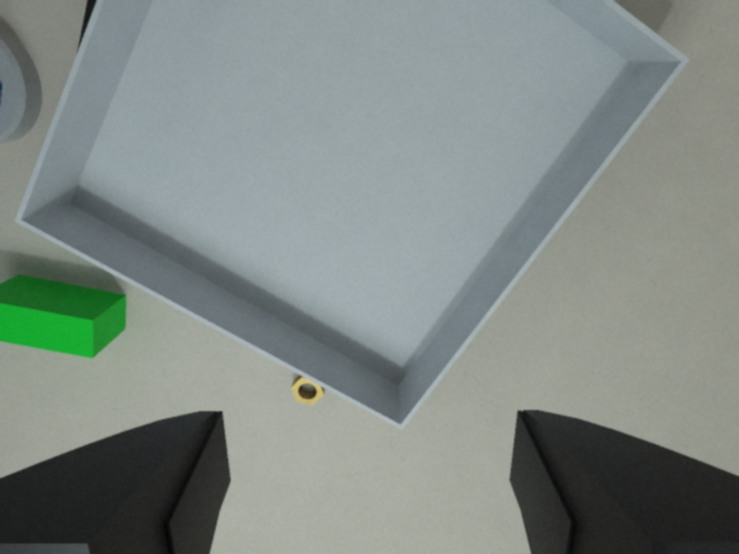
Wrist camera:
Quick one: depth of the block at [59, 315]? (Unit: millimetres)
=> 374
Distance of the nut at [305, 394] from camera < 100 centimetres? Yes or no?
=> Yes.
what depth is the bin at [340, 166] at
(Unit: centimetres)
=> 37.9
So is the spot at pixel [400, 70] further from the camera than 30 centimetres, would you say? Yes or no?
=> Yes.
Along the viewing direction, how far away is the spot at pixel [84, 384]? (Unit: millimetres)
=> 456
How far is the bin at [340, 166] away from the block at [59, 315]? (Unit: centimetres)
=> 24.2
